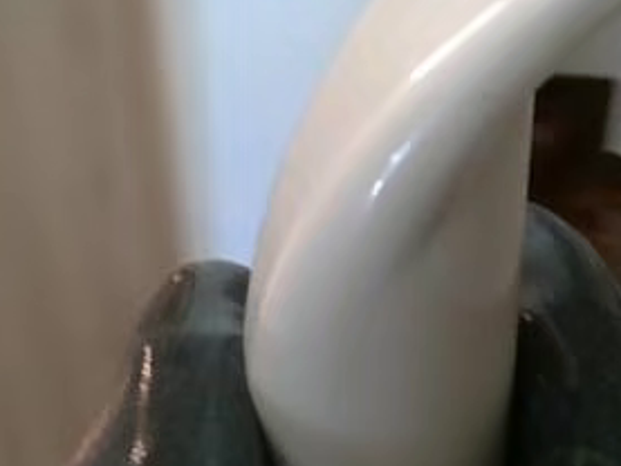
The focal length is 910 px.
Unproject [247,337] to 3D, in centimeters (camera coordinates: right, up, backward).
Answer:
(-0.5, -0.8, -6.7)

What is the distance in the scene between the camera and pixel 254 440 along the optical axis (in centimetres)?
6.4

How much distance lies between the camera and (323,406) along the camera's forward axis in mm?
62

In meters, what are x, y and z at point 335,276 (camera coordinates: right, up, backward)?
(0.002, -0.003, -0.059)

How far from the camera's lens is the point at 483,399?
66mm

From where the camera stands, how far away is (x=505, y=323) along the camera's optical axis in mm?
65

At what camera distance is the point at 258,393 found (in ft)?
0.213

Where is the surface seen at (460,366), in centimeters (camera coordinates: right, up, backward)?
(1.0, -0.9, -6.3)

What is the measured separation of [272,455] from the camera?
0.217ft

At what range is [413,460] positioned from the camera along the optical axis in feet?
0.211

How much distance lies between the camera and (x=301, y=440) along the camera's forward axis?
64 millimetres

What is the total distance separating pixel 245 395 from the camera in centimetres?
6.6
